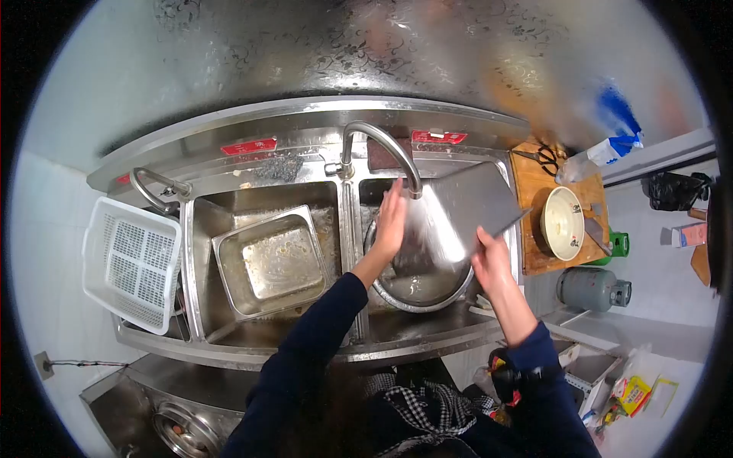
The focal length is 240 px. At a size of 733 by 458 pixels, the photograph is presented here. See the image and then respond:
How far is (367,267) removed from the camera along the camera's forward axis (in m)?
0.373

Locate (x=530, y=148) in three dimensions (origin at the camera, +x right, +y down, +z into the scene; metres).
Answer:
(0.532, -0.289, 0.596)

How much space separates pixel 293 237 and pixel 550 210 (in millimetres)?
859

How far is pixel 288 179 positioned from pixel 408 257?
328mm

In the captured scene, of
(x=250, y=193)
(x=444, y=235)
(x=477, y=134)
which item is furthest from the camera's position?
(x=250, y=193)

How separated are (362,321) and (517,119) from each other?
2.117 feet

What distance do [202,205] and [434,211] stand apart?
1.970 feet

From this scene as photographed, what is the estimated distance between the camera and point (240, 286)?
2.209ft

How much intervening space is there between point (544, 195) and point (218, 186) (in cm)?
94.7

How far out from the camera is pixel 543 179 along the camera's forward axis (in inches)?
22.93

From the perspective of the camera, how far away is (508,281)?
31.2 cm

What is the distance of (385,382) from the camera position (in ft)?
1.380

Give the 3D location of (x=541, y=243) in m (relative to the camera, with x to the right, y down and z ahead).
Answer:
(0.533, 0.021, 0.577)

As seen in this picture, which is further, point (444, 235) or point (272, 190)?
point (272, 190)

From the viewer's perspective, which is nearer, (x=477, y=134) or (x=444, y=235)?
(x=444, y=235)

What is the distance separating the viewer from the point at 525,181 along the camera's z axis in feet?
1.884

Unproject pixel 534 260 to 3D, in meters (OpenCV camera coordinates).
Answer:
(0.490, 0.072, 0.563)

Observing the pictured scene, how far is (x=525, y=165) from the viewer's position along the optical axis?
584mm

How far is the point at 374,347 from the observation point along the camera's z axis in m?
0.533

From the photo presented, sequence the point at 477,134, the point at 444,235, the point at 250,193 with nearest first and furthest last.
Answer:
the point at 444,235 < the point at 477,134 < the point at 250,193

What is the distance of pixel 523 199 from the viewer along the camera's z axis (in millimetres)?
573

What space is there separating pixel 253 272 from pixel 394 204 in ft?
1.956
